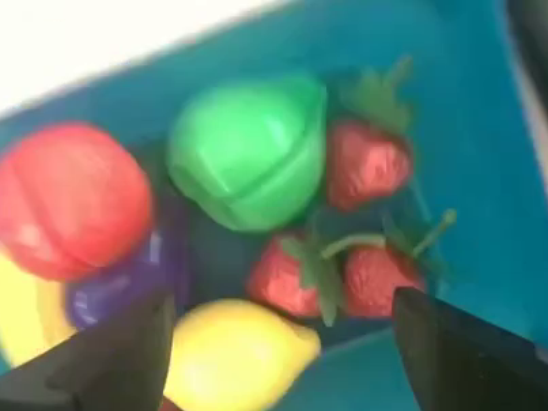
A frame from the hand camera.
Splitting the image down the middle, would the left piece hold less or more of the red round fruit @ 67,202 than the right piece? More.
If the gripper is at the image centre, which way, right or left, must it move in the image to reach the red round fruit @ 67,202? Left.
